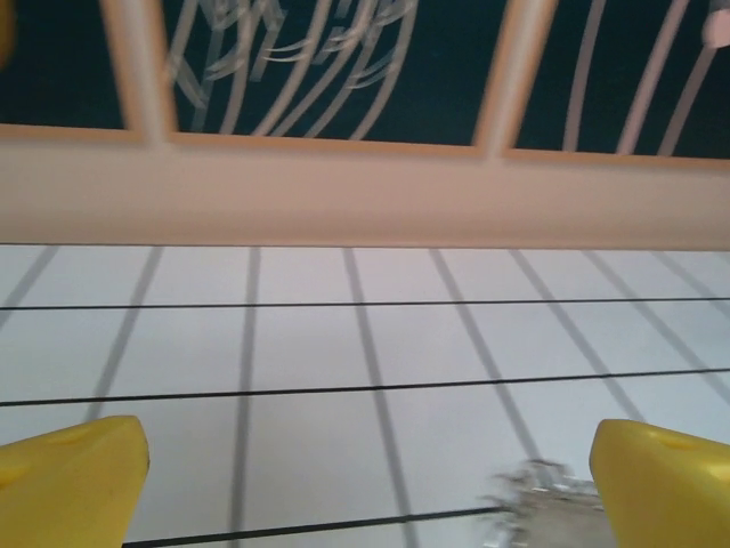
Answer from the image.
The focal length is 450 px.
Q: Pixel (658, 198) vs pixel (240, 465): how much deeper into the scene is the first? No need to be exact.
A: About 28 cm.
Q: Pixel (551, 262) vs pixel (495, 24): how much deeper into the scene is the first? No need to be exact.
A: About 11 cm.
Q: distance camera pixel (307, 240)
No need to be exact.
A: About 52 cm.
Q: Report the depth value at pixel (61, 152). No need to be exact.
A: About 43 cm.
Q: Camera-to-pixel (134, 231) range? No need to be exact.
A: About 48 cm.
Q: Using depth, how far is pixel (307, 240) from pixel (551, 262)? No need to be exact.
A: About 29 cm.
